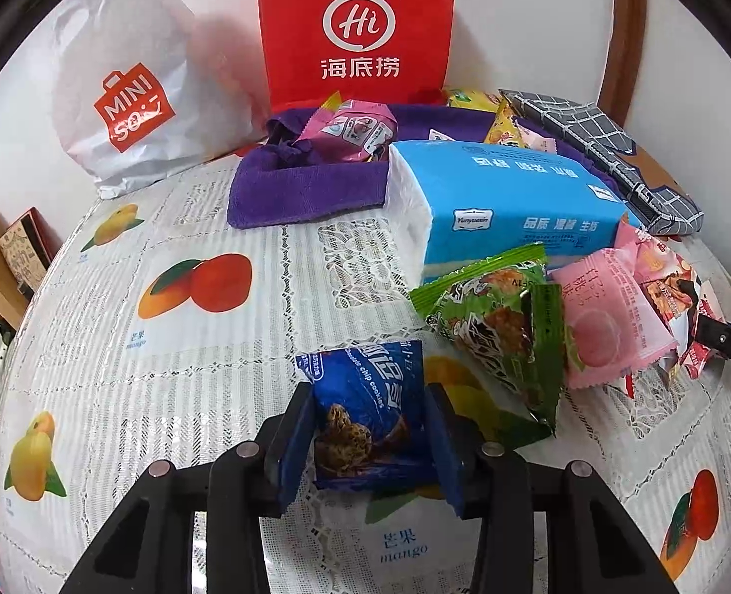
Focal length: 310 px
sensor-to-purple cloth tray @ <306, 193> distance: 7.7 in
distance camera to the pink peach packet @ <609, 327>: 3.8 in
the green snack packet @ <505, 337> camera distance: 3.7 in
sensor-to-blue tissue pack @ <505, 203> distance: 5.0 in
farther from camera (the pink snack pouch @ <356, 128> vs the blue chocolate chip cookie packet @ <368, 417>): the pink snack pouch
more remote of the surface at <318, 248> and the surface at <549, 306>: the surface at <318, 248>
